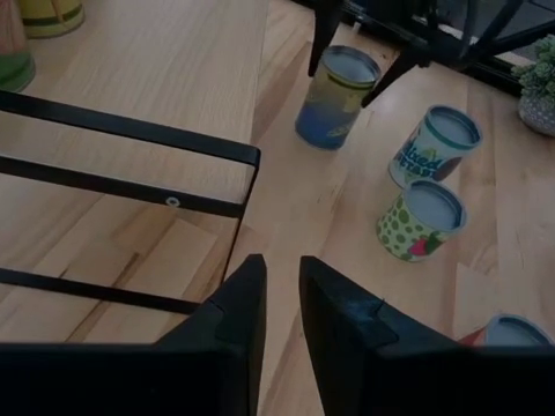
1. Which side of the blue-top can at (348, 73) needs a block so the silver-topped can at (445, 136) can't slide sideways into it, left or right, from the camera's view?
right
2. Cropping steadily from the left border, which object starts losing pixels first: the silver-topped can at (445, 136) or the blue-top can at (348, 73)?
the blue-top can
